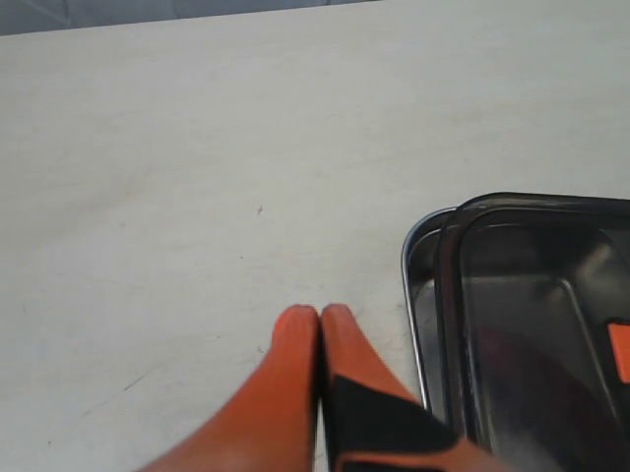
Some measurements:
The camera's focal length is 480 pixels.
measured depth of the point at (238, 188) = 14 inches.
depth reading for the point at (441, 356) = 9 inches.
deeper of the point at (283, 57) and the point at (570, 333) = The point at (283, 57).
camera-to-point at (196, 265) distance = 13 inches.
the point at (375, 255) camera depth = 13 inches.
